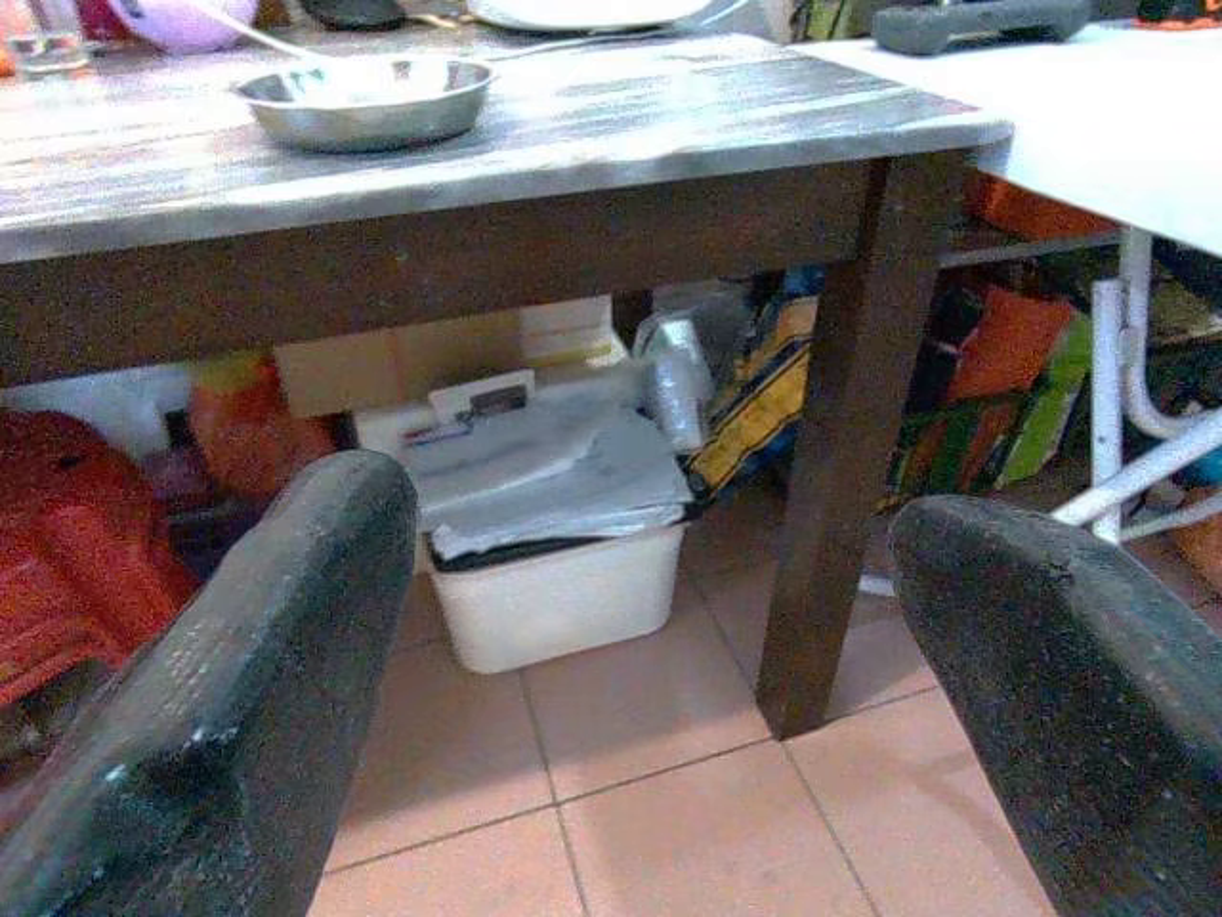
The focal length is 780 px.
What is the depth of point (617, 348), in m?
1.122
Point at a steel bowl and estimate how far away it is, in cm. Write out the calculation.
Location: (358, 115)
Edge pixels: (252, 110), (484, 99)
Span in the image = √((484 - 252)² + (110 - 99)²) = 232 px
Actual span ≈ 13.2 cm
Depth = focal length · actual span / span in the image = 780 · 13.2 / 232 = 44.4 cm
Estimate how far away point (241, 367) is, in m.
0.970
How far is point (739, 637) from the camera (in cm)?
106.2
